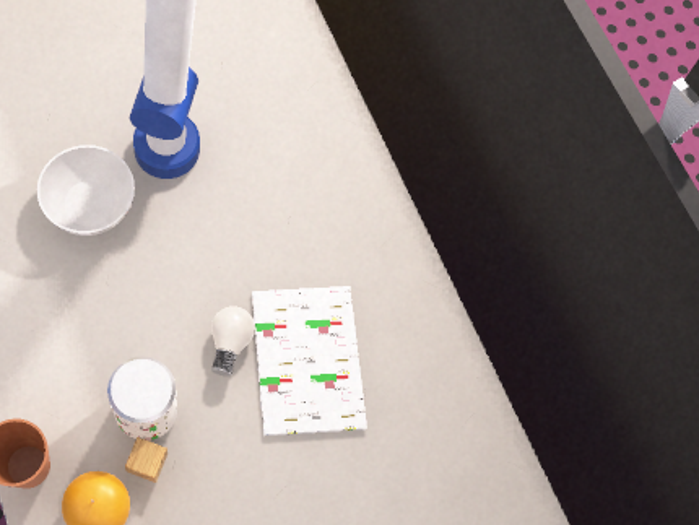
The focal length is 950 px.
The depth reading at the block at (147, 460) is 1.048 meters.
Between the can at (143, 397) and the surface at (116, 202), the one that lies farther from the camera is the surface at (116, 202).
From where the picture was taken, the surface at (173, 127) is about 1.098 meters away.
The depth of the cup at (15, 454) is 1.057 meters.
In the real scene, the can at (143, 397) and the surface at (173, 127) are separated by 0.319 meters, point to point.
